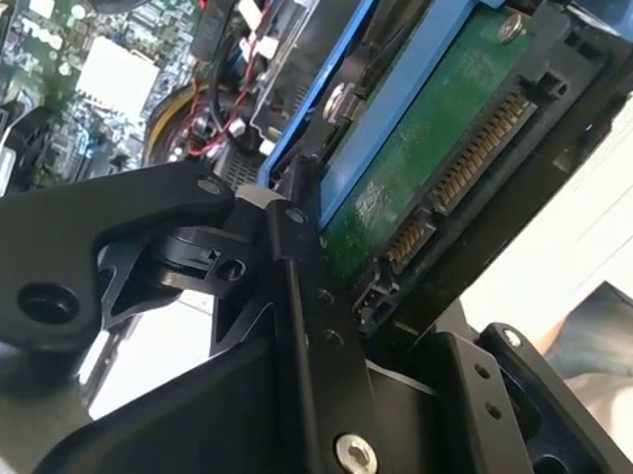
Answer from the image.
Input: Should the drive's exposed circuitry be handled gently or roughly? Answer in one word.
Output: Gently
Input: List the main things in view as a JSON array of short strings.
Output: ["black gripper", "hard drive", "blue drive holder", "motherboard", "wires"]
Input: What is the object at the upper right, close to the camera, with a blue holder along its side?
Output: a hard drive
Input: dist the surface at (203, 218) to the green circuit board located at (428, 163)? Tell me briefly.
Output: Best guess: 1.8in.
